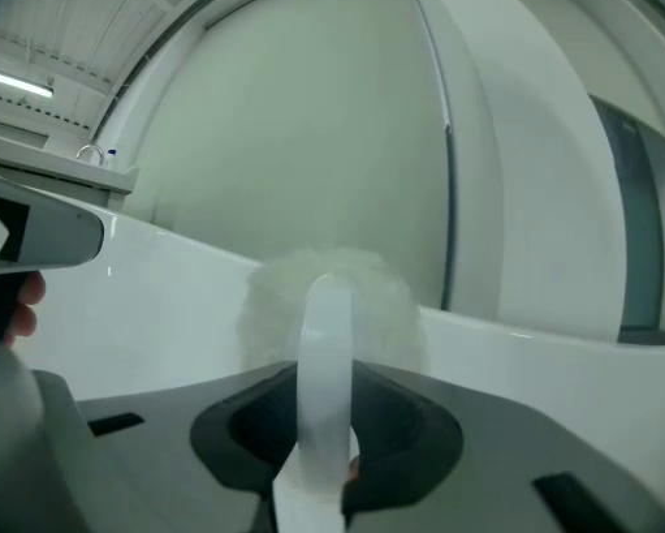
The spot at pixel x=327, y=189 is at a depth of 39.0 centimeters.
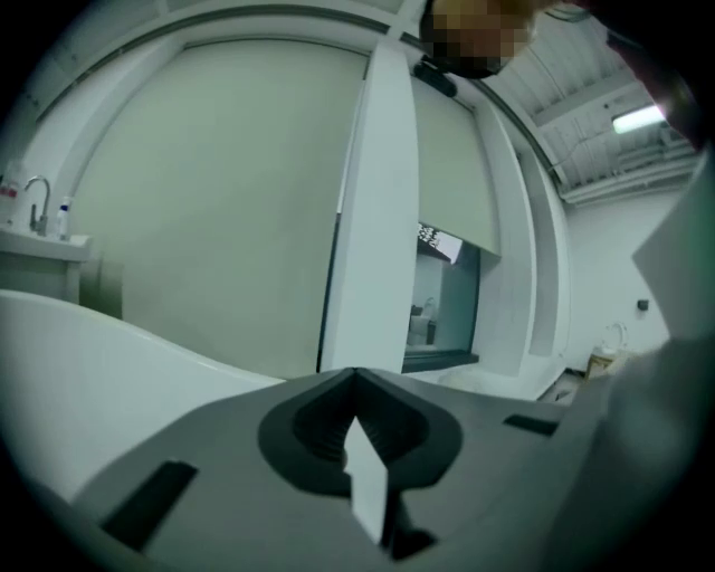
The spot at pixel x=439, y=246 is at a depth of 97.7 centimeters.
